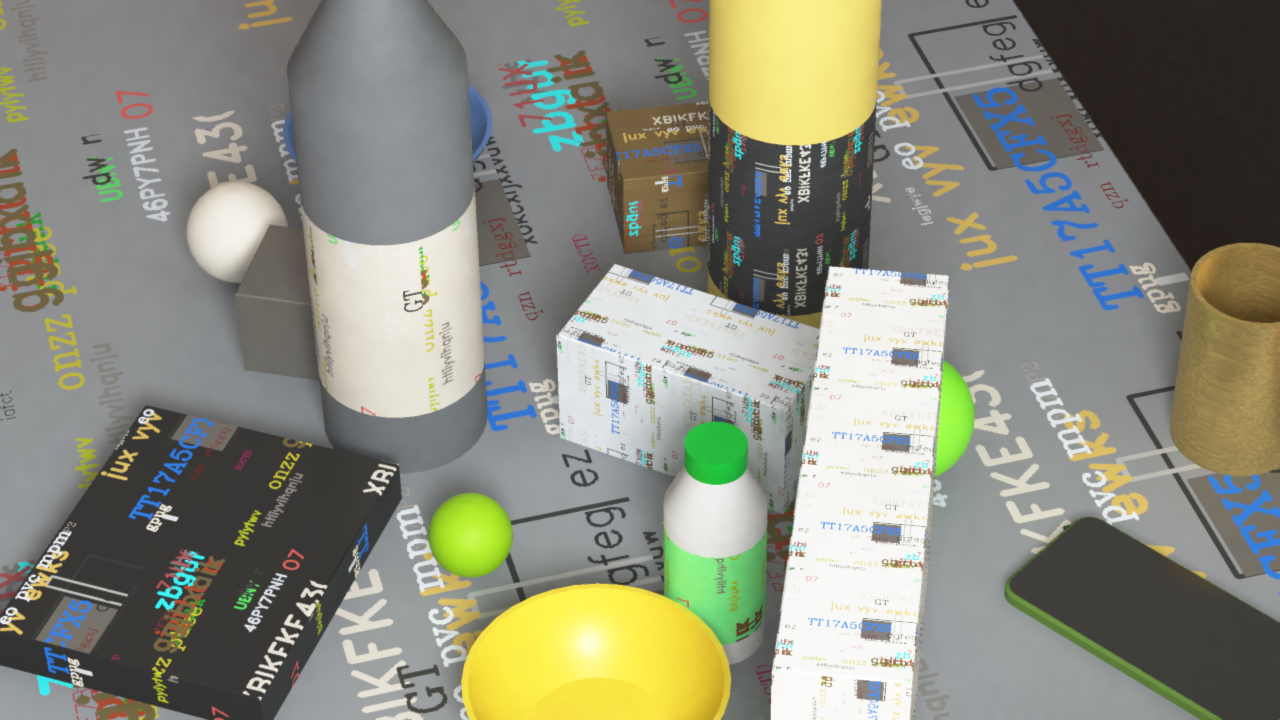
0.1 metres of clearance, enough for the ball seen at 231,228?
yes
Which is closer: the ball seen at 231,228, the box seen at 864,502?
the box
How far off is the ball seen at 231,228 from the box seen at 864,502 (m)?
0.51 metres
